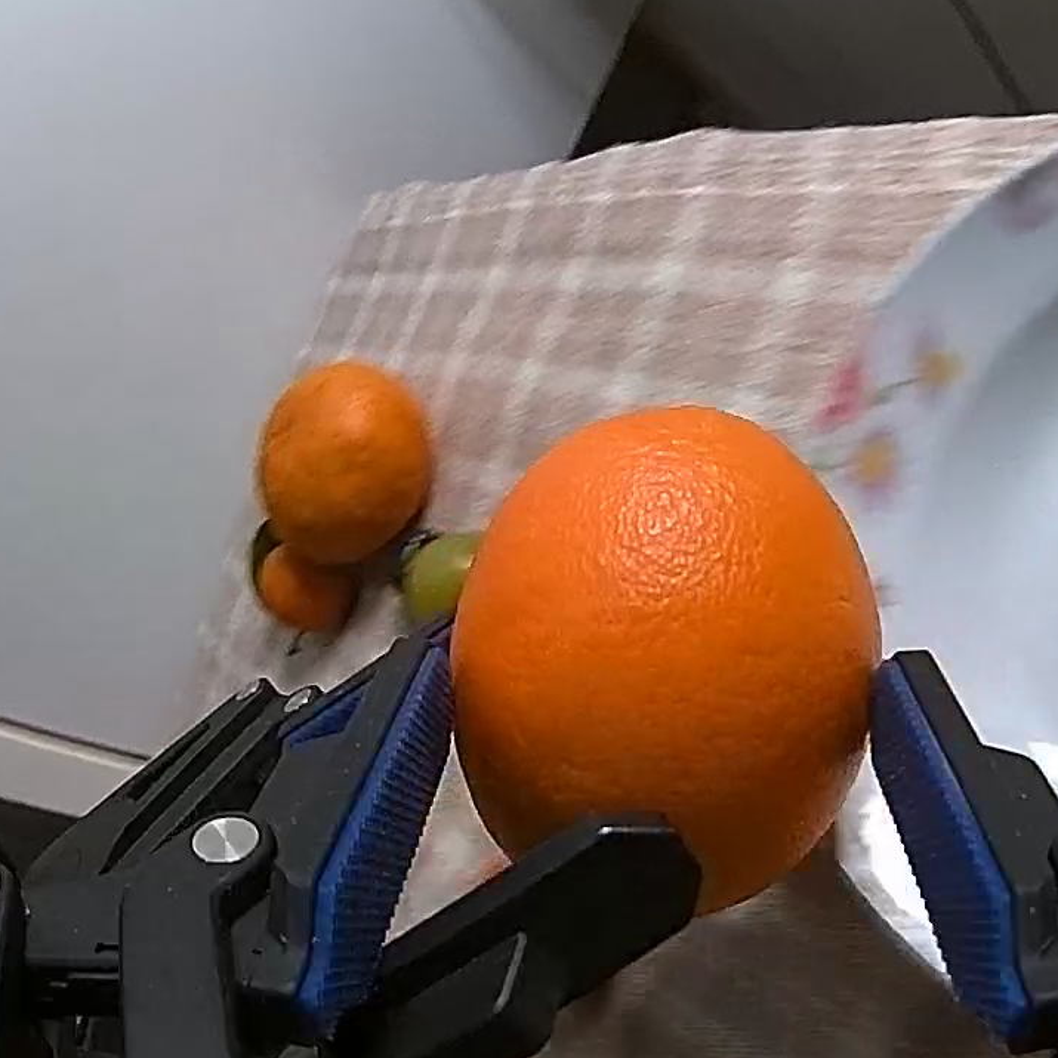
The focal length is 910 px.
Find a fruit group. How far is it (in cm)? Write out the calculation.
Position in the image: (345, 450)
Edge pixels: (344, 361), (344, 564)
Size in the image = 564 - 361 = 203 px
Real size ≈ 7.4 cm
Distance = focal length · real size / size in the image = 910 · 7.4 / 203 = 33.2 cm
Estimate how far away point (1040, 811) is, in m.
0.08
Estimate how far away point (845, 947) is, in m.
0.17
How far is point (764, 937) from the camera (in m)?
0.19
